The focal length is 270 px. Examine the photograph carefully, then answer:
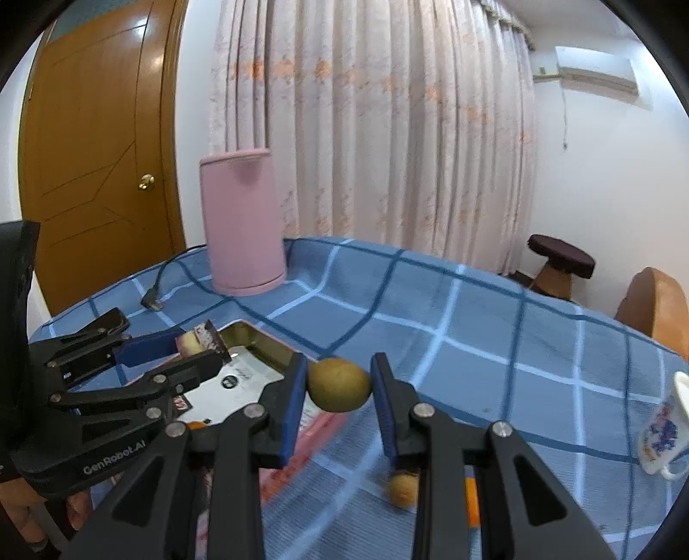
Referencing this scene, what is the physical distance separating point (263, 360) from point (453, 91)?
1607mm

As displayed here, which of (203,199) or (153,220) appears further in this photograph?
(153,220)

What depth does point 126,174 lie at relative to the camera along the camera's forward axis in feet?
2.339

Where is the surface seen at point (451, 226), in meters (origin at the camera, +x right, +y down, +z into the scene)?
(0.712, -0.425, 1.495)

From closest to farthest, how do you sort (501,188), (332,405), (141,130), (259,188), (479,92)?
(332,405) < (259,188) < (141,130) < (479,92) < (501,188)

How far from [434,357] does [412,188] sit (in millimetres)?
1230

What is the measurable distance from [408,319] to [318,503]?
254 millimetres

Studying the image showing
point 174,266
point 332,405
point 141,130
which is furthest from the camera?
point 141,130

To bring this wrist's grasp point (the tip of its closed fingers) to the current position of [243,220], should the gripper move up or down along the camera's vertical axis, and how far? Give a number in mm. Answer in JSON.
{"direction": "up", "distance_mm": 146}

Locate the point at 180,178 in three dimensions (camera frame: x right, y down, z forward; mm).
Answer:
(-636, -475, 858)

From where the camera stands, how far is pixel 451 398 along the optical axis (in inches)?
9.13

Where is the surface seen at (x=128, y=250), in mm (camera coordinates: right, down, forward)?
(-873, -186, 845)

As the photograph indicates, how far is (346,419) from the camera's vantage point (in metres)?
0.216

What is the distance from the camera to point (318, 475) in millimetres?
168

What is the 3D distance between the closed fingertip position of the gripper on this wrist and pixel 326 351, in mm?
172

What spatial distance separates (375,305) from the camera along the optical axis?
0.378 meters

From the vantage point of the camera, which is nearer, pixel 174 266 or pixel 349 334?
pixel 349 334

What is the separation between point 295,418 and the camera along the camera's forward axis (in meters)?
0.082

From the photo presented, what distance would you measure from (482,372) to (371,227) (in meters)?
1.100

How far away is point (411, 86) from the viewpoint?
0.999 metres

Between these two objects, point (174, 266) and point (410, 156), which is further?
point (410, 156)

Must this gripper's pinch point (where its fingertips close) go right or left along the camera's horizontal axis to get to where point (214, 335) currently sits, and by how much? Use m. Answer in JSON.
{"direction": "left", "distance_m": 0.079}

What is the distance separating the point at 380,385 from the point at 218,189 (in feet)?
1.174

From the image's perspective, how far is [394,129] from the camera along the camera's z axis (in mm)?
1078

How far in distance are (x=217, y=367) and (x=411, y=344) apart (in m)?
0.227

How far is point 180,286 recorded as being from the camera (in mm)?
421

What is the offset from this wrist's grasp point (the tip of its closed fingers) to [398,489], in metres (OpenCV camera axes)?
(0.041, 0.096, 0.012)
